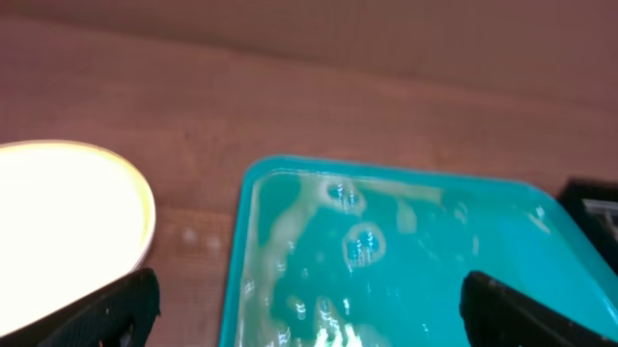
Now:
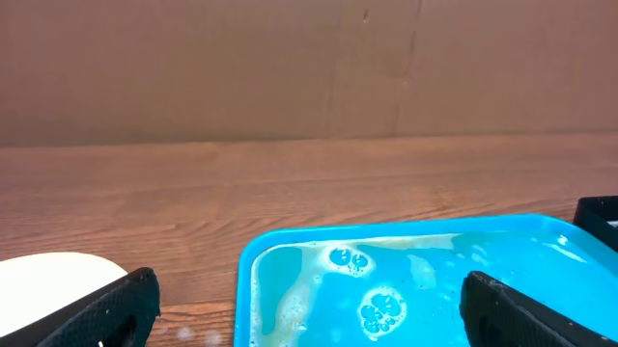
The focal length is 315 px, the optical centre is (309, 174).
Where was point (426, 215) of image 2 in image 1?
[423, 165]
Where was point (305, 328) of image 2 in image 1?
[294, 247]
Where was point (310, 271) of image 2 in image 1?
[306, 198]
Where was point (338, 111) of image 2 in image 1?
[360, 39]
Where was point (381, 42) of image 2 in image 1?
out of view
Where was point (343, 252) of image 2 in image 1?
[339, 187]
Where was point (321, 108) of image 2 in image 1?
[343, 33]
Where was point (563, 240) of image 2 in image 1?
[541, 213]
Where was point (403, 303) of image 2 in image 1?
[383, 242]
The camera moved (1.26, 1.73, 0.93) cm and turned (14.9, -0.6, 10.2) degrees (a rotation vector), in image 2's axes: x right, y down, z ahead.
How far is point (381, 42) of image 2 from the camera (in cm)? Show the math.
Match in image 1: out of view, so can't triangulate
Estimated depth ≈ 55.8 cm
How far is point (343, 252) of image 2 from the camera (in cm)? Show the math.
Match in image 1: (339, 187)
Lens distortion: small
Without the rotation = (339, 187) rotated by (-14.9, 0.6, -10.2) degrees = (353, 265)
Shift in y = 265 − 252 = 13 px
Pixels from centre = 265 − 174 = 91 px
Depth = (focal length × move down − pixels from centre × move ahead) / shift = (315 × 1.73 − 91 × 0.93) / 13 = (544.95 − 84.63) / 13 = 460.32 / 13 = 35.4 cm
